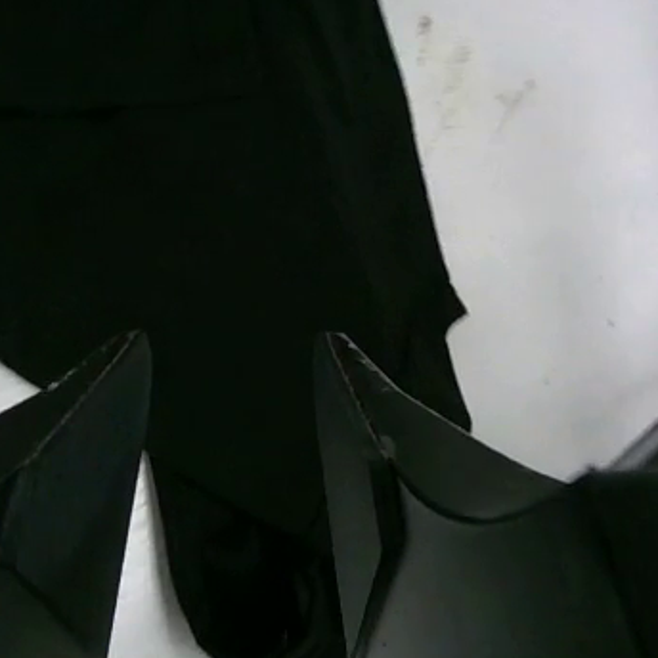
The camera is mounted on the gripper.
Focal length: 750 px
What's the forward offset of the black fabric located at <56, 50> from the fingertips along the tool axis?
It's 101 mm.

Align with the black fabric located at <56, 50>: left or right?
Pretty sure it's left.

